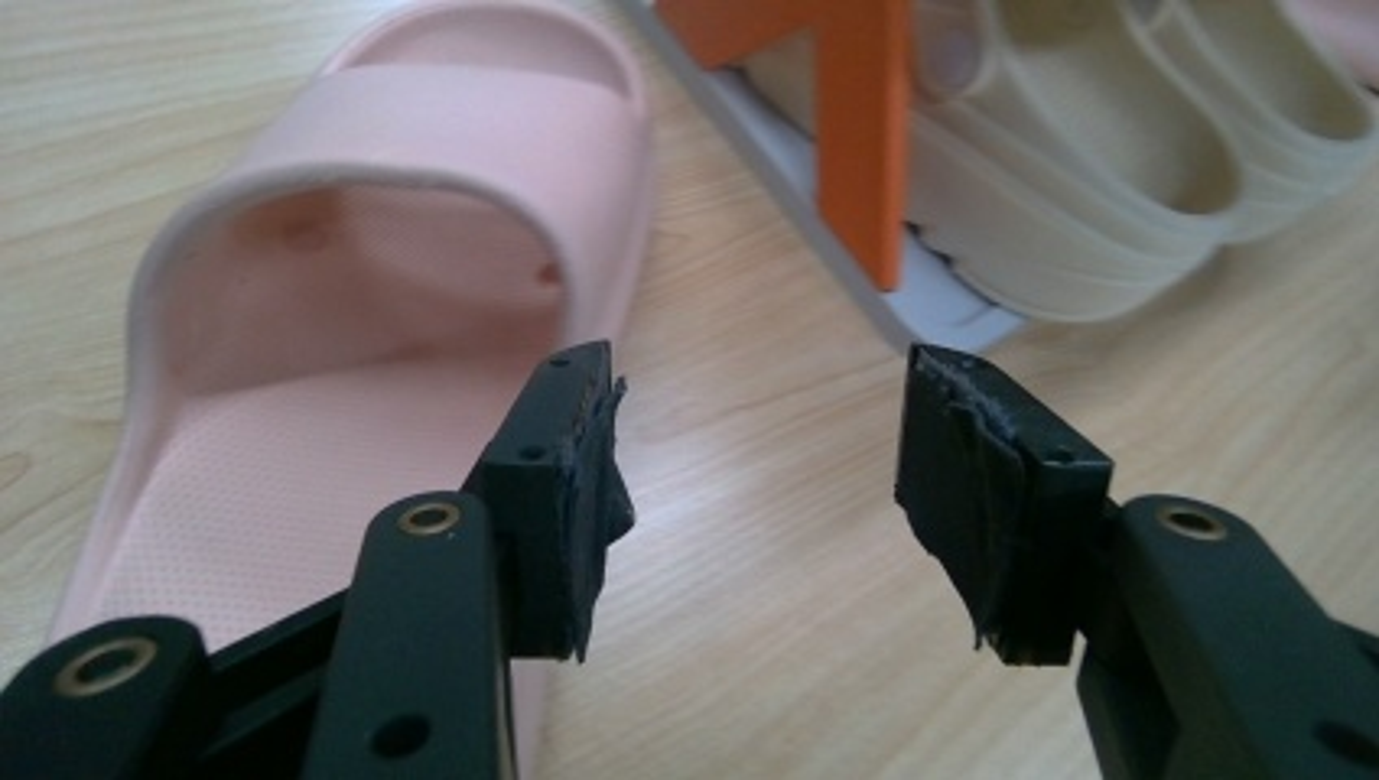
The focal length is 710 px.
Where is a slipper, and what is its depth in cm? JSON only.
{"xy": [404, 251], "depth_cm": 20.1}
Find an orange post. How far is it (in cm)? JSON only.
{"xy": [860, 76], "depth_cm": 20.2}
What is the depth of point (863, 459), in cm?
21.4
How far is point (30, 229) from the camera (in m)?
0.18
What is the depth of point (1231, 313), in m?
0.29
